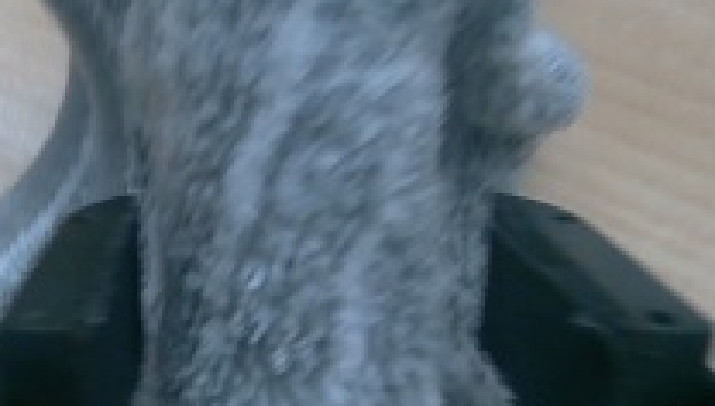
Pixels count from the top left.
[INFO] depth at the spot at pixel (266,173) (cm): 8
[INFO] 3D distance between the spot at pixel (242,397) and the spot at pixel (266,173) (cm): 2
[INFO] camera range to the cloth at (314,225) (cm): 8
